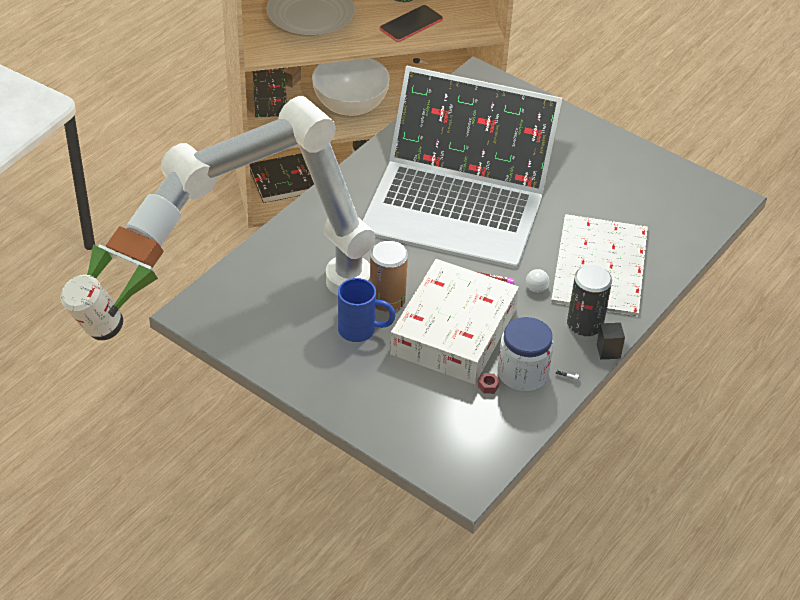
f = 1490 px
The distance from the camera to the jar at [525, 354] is 250 cm.
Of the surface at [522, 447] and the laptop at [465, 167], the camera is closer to the surface at [522, 447].
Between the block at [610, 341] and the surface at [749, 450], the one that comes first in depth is the block at [610, 341].
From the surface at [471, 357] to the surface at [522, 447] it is 18 cm.
